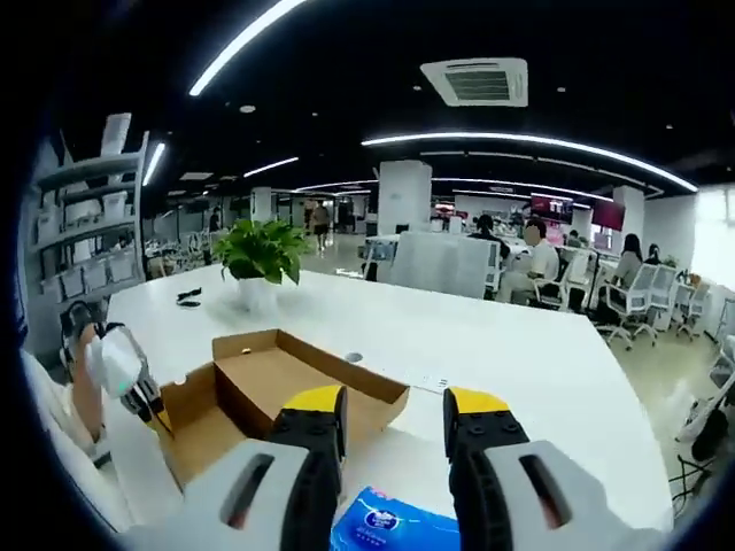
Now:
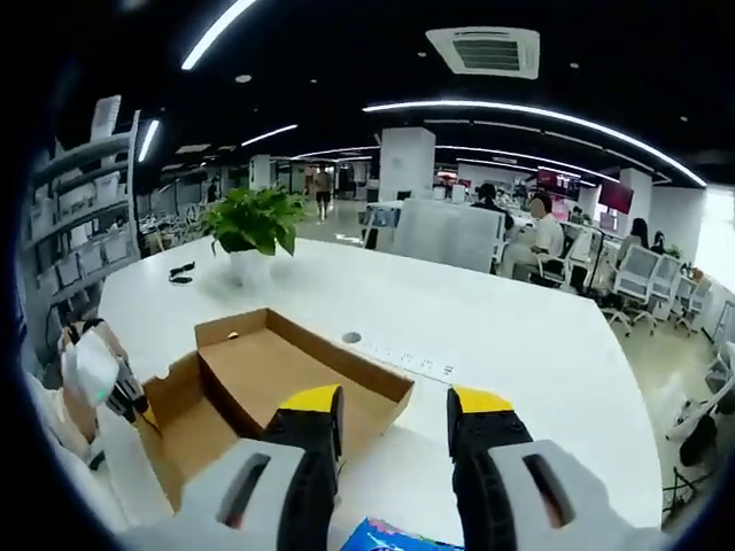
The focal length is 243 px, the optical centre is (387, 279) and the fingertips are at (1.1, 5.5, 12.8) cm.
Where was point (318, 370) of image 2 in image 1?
[325, 380]
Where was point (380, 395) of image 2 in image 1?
[381, 401]
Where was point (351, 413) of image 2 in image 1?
[355, 419]
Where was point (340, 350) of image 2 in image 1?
[343, 362]
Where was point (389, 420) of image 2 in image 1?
[389, 416]
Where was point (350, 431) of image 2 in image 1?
[353, 433]
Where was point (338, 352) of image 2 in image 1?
[341, 364]
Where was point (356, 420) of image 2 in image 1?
[359, 425]
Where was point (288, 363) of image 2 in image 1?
[298, 374]
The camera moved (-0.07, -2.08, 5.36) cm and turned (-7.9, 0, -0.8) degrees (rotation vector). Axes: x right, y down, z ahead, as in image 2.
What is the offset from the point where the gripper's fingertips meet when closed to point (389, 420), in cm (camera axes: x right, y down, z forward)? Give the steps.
Match in image 1: (389, 416)
Lens distortion: significant, but it mostly cancels in the depth
With the camera's turn undone = (389, 416) rotated by (7.9, 0, 0.8) degrees = (387, 375)
Shift in y = 375 − 420 = -45 px
Pixels from centre = 375 − 279 = 96 px
Depth = (focal length × move down − pixels from centre × move ahead) / shift = (243 × (-2.08) − 96 × 5.36) / (-45) = (-505.44 − 514.56) / (-45) = -1020 / (-45) = 22.7 cm
Right of the camera ≈ 0.2 cm
Down from the camera ≈ 15.0 cm
From the fingertips = (right, down, depth) − fingertips = (0.2, 15.0, 22.7) − (1.1, 5.5, 12.8) = (-0.9, 9.5, 9.9) cm
Between the fingers? no
